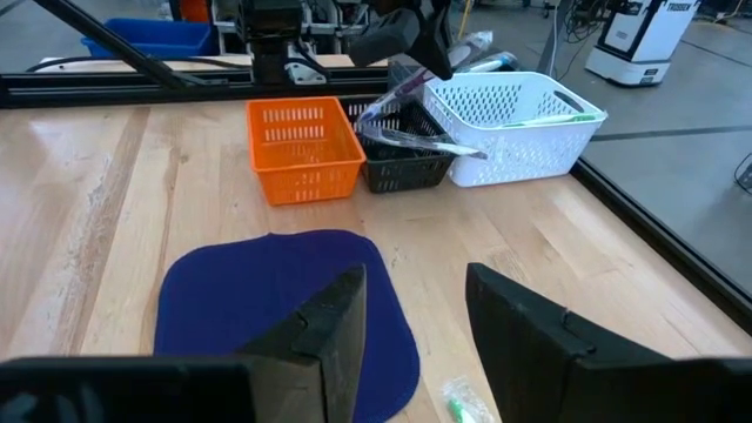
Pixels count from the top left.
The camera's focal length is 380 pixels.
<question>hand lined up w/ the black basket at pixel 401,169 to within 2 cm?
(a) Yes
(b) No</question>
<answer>(b) No</answer>
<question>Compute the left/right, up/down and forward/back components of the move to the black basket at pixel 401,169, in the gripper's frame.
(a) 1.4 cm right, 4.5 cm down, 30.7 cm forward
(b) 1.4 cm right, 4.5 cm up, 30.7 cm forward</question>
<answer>(a) 1.4 cm right, 4.5 cm down, 30.7 cm forward</answer>
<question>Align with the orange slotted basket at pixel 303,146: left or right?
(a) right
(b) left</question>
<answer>(b) left</answer>
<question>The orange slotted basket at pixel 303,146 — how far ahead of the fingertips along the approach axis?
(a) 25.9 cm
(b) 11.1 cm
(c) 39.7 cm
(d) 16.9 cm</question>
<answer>(c) 39.7 cm</answer>
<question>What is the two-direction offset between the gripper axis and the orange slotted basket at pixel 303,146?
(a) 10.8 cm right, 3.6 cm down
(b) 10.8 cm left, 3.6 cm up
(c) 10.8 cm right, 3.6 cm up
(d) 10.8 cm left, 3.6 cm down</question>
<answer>(d) 10.8 cm left, 3.6 cm down</answer>
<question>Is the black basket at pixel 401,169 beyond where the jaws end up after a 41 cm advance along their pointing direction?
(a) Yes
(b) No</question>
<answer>(b) No</answer>
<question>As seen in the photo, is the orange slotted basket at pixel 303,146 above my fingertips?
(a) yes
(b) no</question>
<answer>(a) yes</answer>
